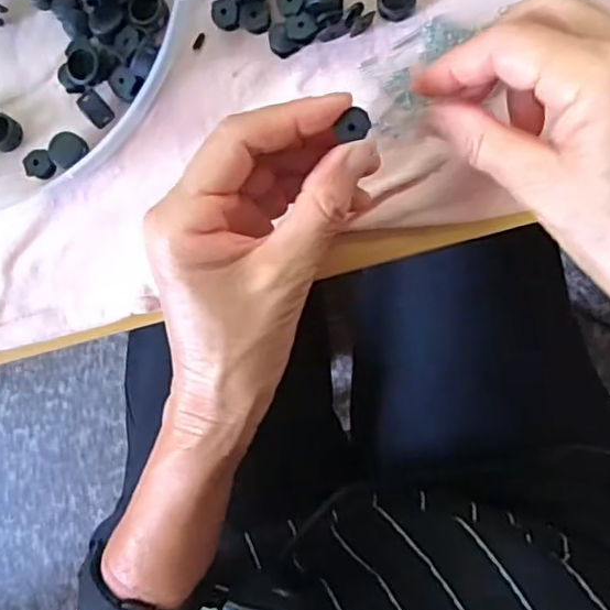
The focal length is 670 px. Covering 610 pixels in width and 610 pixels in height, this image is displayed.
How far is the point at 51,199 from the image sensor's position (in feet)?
1.030

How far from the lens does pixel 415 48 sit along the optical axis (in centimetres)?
30.0

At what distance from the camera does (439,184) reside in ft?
0.983

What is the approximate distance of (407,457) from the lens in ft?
1.488

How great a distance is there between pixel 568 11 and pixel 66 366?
770mm

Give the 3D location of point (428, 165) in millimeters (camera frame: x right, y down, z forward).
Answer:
(54, -63, 301)

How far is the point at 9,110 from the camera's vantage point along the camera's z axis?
0.315 metres

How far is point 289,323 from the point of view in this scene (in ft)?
0.830

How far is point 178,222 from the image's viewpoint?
236mm

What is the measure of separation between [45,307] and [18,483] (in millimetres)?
648

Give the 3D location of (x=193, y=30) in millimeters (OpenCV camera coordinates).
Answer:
(-54, -130, 306)

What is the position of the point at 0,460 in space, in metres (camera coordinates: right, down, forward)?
(-0.410, 0.205, 0.865)

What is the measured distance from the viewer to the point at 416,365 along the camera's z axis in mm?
440

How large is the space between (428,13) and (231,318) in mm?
167

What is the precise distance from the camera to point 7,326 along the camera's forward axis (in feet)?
1.036
